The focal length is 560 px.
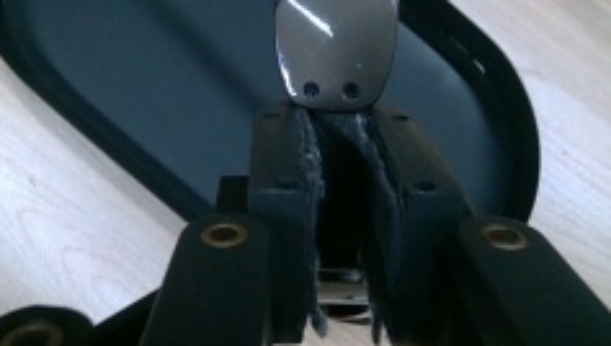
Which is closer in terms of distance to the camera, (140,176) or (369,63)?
(369,63)

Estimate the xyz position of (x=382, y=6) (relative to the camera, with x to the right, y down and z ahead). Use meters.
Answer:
(0.014, -0.030, 0.101)

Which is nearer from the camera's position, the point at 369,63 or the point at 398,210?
the point at 398,210

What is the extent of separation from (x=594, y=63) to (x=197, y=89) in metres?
0.206

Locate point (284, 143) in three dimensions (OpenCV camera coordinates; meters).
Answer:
(-0.003, -0.005, 0.091)

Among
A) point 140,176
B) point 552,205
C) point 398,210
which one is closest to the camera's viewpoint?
point 398,210

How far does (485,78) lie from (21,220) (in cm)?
24.3

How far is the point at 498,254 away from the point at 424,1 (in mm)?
223

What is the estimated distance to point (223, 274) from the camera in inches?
2.60

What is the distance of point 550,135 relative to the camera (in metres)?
0.290

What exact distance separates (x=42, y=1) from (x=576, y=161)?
0.936ft

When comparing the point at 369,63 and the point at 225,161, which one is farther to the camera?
the point at 225,161

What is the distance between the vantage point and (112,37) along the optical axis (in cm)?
27.8

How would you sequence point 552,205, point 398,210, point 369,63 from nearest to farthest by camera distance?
point 398,210
point 369,63
point 552,205

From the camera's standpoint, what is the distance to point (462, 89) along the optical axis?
0.938 ft

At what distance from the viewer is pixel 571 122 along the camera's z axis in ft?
0.956

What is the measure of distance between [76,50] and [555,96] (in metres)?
0.247

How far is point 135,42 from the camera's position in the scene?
10.94 inches

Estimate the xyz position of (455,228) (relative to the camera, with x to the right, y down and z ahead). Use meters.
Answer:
(0.020, 0.007, 0.078)

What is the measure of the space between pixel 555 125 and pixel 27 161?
0.269 m

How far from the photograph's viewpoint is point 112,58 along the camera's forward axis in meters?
0.277

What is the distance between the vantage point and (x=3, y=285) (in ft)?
0.901

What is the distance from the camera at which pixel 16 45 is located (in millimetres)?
272
